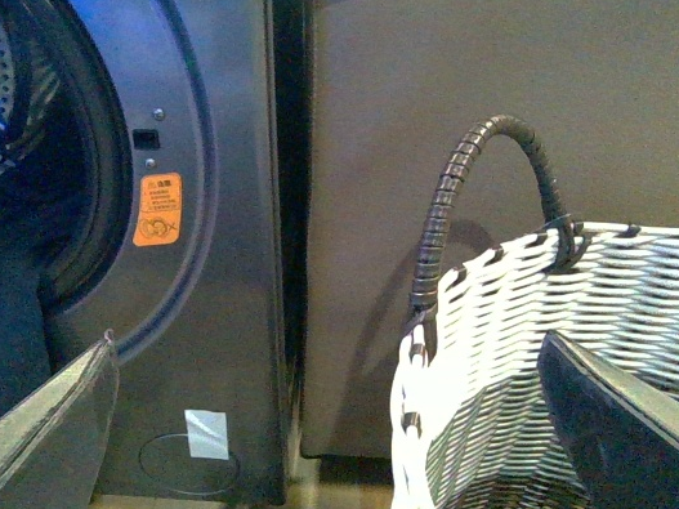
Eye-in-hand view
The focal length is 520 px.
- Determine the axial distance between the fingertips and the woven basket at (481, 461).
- Looking down the gripper's axis, the fingertips are behind the woven basket at (481, 461) by 18.9 centimeters.
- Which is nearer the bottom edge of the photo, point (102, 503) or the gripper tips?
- Point (102, 503) is closer to the bottom edge than the gripper tips.
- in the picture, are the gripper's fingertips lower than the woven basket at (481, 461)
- No.
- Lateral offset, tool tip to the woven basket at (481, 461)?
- The sideways correction needed to align the end effector with the woven basket at (481, 461) is 15.9 centimeters right.
